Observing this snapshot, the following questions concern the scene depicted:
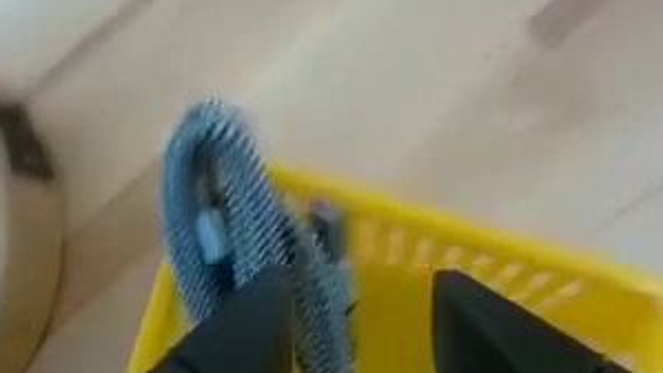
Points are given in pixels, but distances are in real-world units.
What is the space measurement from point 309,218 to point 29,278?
0.101 metres

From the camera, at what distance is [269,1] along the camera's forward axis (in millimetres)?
233

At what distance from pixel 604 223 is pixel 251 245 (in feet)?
0.385

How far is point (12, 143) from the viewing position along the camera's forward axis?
0.695 ft

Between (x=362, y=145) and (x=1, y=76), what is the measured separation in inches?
4.96

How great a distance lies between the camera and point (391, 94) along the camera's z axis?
0.736 ft

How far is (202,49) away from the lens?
0.233m

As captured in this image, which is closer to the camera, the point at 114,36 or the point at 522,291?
the point at 522,291

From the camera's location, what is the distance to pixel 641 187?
0.213 m

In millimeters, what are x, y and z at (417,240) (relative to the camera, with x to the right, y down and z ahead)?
(20, 13, 169)

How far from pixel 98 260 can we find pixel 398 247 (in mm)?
106

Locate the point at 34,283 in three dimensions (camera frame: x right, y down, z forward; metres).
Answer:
(-0.089, 0.029, 0.212)

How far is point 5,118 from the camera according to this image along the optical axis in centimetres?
21.8

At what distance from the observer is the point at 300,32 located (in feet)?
0.755

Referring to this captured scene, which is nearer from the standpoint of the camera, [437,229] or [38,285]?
[437,229]

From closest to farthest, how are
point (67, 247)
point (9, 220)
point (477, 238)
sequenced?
point (477, 238)
point (9, 220)
point (67, 247)

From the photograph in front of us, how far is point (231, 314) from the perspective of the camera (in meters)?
0.088

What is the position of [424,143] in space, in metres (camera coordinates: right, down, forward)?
(0.028, -0.013, 0.221)

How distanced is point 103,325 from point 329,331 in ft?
0.350

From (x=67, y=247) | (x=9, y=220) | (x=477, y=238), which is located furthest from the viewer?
(x=67, y=247)

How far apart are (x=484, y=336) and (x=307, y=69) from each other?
0.156m

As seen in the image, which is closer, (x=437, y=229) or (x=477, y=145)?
(x=437, y=229)

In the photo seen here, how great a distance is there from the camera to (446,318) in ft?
0.327
